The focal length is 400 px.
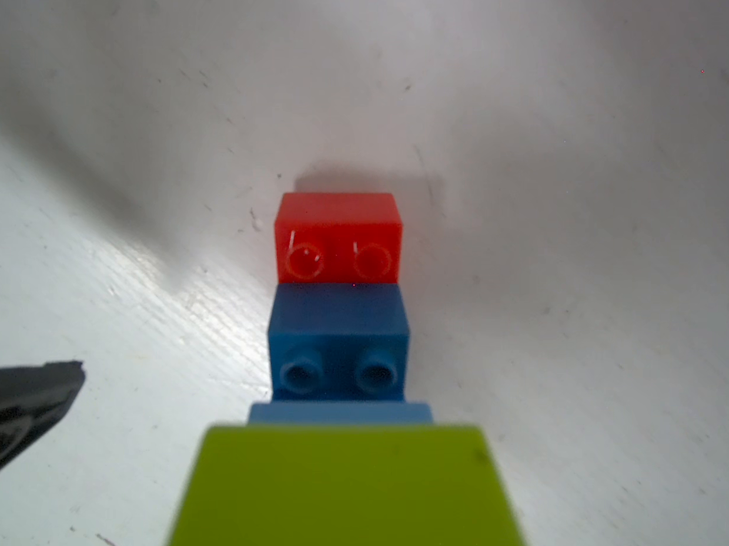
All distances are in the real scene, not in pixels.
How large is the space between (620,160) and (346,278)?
0.286 feet

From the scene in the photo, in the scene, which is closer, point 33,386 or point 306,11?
point 33,386

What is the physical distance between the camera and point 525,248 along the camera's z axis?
0.408ft

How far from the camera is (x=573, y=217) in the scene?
0.12 metres

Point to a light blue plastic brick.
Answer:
(341, 413)

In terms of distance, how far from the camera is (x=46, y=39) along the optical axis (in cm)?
9.3

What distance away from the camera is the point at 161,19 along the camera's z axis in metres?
0.09

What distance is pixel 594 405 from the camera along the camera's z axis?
5.72 inches

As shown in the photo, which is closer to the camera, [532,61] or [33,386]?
[33,386]

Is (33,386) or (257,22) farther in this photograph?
(257,22)

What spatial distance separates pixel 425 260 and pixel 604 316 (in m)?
0.06

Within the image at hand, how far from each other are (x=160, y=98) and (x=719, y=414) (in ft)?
0.67

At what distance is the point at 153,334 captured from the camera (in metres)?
0.12

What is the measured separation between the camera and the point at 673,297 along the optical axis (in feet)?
0.44

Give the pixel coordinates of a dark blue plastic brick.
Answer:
(337,320)

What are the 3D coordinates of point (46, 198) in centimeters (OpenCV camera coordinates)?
(-9.1, -2.0, 10.4)

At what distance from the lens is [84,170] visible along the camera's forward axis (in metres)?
0.10

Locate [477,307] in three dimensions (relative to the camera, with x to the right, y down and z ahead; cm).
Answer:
(3.5, 1.0, 12.9)

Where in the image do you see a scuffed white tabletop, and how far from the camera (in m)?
(622,204), 0.123 m

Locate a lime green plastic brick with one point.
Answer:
[347, 515]

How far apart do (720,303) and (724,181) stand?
0.122 feet

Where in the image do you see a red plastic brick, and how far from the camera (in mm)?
(337, 231), 91 mm
